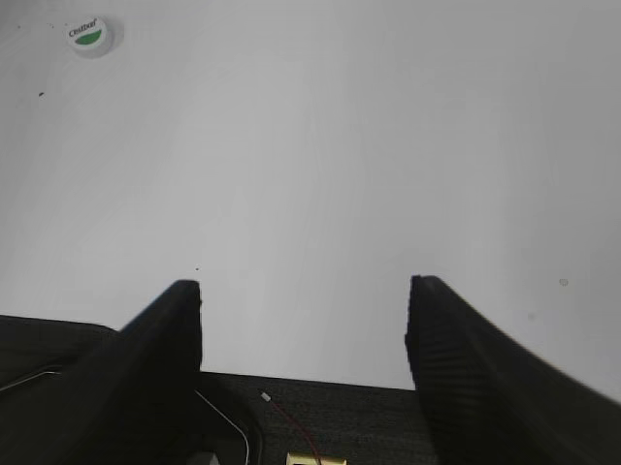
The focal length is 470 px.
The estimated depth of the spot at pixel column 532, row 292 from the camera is 34.7 centimeters.
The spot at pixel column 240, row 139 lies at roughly 36.1 centimeters from the camera.
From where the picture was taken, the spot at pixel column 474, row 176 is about 36.2 centimeters away.
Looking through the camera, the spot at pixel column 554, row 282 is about 34.9 centimeters away.
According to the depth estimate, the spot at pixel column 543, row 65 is 38.3 centimeters from the camera.
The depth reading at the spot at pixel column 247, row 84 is 37.0 centimeters.
